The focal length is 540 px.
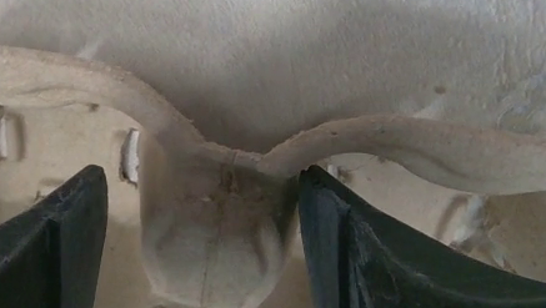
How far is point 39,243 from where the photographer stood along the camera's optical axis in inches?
3.48

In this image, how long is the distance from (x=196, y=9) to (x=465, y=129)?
0.255 ft

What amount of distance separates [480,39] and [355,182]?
2.24 inches

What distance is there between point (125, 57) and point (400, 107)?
83 millimetres

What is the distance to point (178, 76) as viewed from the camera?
0.529 ft

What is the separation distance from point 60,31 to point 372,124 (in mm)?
96

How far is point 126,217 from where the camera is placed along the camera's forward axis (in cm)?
19.0

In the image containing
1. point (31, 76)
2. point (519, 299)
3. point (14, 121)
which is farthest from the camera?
point (14, 121)

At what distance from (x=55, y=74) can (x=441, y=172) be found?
86 millimetres

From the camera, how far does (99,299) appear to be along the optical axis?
17.1 cm

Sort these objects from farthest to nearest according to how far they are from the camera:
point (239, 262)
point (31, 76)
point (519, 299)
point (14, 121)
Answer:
point (14, 121) > point (239, 262) > point (31, 76) > point (519, 299)

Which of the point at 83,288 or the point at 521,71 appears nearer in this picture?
the point at 83,288

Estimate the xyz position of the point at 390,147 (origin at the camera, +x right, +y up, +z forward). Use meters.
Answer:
(0.024, 0.002, 0.119)

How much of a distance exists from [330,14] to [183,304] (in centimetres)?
9.2

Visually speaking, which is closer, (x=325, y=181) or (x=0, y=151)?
(x=325, y=181)

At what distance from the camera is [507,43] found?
6.03 inches

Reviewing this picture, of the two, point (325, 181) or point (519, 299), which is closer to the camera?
point (519, 299)

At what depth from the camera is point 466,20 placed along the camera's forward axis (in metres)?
0.150

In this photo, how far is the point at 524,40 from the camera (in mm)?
153

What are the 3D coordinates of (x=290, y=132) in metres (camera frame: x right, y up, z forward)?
(0.005, 0.007, 0.171)

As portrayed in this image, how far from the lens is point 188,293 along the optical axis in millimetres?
149

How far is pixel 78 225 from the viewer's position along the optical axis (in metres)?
0.111

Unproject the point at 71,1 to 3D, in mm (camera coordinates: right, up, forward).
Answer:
(-58, 44, 149)
